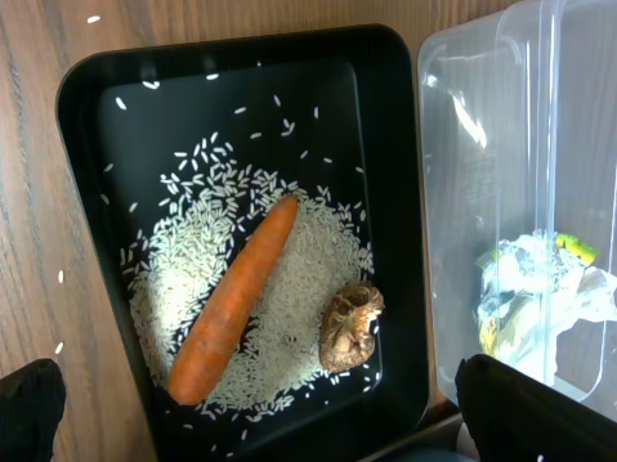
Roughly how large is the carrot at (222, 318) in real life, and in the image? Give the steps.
Physical size ≈ 13.3 cm
Opposite edges: (180, 401), (287, 196)
Size in the image = sqrt((287 - 180)^2 + (401 - 196)^2) = 231 px
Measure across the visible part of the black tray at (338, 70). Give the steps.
Physical size ≈ 19.0 cm
Opposite edges: (102, 268), (420, 236)
Size in the image = sqrt((420 - 102)^2 + (268 - 236)^2) = 320 px
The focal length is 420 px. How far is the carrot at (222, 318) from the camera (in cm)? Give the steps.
Distance from the camera = focal length * physical size / size in the image = 420 * 13.3 / 231 = 24.2 cm
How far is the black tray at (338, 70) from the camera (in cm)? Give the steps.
Distance from the camera = focal length * physical size / size in the image = 420 * 19.0 / 320 = 24.9 cm
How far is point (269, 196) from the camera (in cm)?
25.5
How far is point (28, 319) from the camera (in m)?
0.219
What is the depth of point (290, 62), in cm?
24.3
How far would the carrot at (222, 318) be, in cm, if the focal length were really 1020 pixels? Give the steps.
Distance from the camera = focal length * physical size / size in the image = 1020 * 13.3 / 231 = 58.7 cm
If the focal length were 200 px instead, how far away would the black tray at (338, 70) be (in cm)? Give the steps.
Distance from the camera = focal length * physical size / size in the image = 200 * 19.0 / 320 = 11.9 cm
